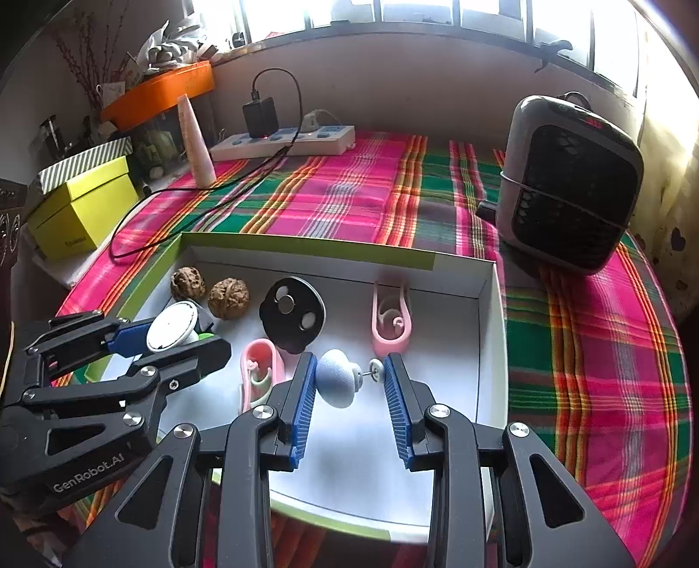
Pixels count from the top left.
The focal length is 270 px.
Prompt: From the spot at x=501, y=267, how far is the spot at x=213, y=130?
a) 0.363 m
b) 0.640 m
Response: b)

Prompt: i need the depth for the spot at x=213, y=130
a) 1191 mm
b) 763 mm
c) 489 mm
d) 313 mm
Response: c)

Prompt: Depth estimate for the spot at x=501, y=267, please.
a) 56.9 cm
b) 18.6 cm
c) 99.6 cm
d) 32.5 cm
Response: b)

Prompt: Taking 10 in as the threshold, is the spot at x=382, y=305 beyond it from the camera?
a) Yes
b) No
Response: b)

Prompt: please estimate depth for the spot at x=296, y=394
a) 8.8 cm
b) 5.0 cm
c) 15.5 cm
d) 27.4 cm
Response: a)

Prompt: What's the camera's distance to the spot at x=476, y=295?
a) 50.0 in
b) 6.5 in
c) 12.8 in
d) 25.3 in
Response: b)

